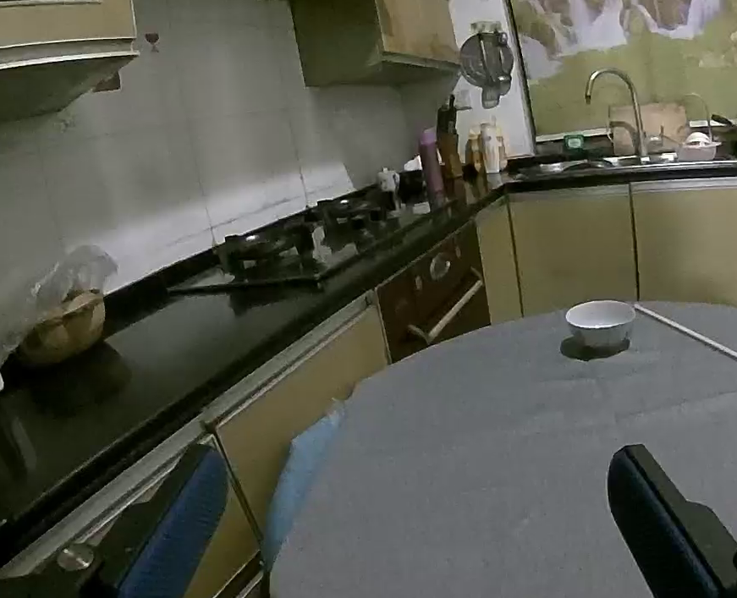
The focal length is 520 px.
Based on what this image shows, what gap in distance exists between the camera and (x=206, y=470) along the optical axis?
10.9 cm

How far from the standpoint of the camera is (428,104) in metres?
2.290

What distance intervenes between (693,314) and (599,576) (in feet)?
2.088

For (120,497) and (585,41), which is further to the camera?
(585,41)

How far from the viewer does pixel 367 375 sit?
36.32 inches

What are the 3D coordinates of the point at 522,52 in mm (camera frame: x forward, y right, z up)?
(2079, 672, 1115)

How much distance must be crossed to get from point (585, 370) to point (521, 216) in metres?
1.096

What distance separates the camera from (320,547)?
0.515m

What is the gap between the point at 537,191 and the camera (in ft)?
5.534

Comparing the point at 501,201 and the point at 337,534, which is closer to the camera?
the point at 337,534

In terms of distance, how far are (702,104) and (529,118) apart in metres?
0.794

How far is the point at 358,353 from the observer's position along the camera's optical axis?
2.952 ft

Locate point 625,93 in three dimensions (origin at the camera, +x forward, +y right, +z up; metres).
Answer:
(1.917, 1.090, 0.898)

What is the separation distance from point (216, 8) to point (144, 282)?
845 millimetres

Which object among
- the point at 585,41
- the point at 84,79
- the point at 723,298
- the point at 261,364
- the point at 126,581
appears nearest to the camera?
the point at 126,581

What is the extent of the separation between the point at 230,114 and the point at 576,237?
1191 mm

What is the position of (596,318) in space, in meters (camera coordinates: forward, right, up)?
(0.826, 0.386, -0.033)

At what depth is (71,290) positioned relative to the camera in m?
0.783

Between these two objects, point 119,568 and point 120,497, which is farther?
point 120,497

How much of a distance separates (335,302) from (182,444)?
357 millimetres

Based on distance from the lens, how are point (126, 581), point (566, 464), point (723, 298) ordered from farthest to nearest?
point (723, 298), point (566, 464), point (126, 581)

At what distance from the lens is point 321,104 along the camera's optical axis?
1.819 meters

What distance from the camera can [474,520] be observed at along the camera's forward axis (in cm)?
50.7
